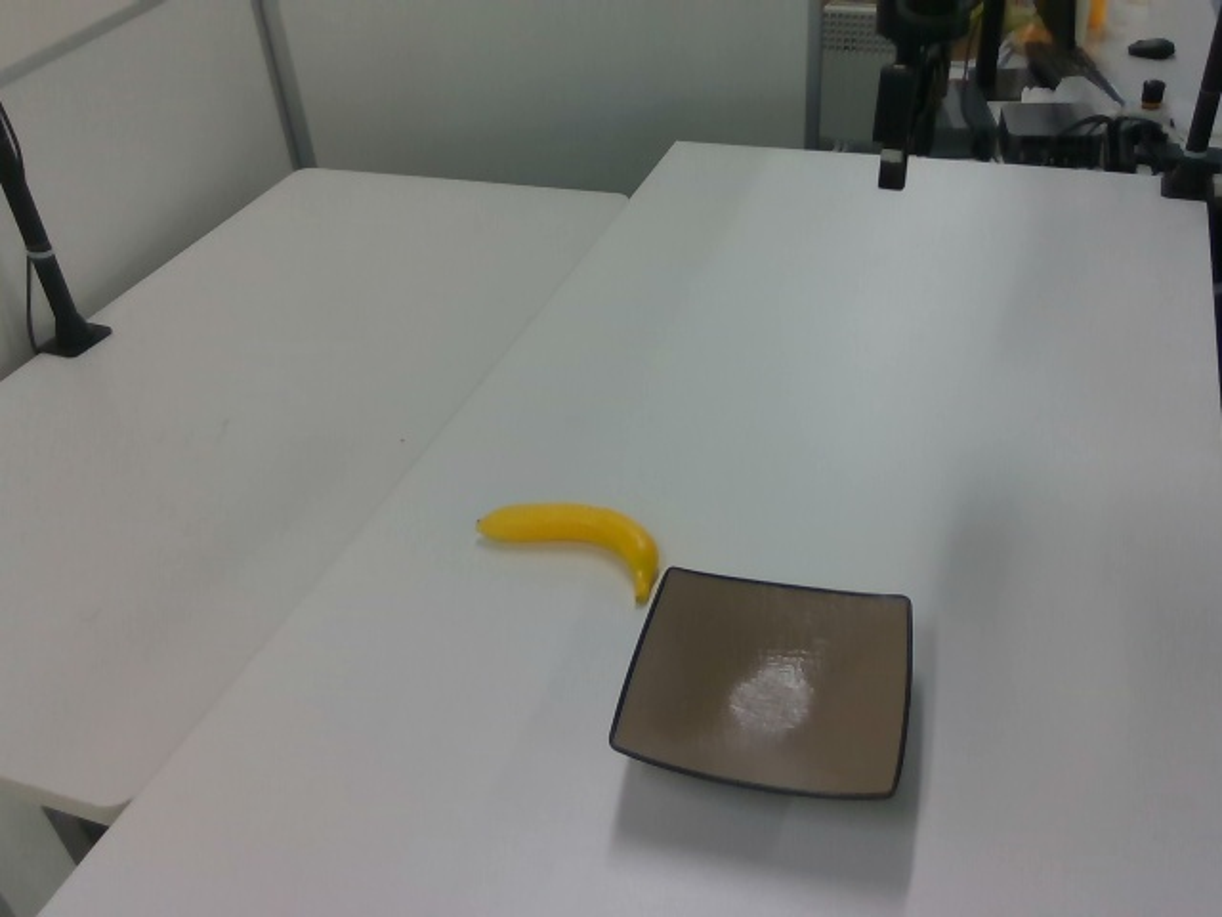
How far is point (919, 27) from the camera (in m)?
0.91
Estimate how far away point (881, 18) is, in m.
0.94
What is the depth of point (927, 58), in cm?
94.1
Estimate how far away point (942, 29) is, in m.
0.91
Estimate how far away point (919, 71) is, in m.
0.93
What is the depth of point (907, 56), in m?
0.93
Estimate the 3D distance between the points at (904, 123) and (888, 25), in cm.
8.1
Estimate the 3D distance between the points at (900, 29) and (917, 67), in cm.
3.3
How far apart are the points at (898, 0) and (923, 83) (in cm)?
7.0
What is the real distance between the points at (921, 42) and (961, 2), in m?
0.04
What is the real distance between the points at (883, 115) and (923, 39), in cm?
6.5
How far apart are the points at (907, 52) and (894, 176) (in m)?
0.10
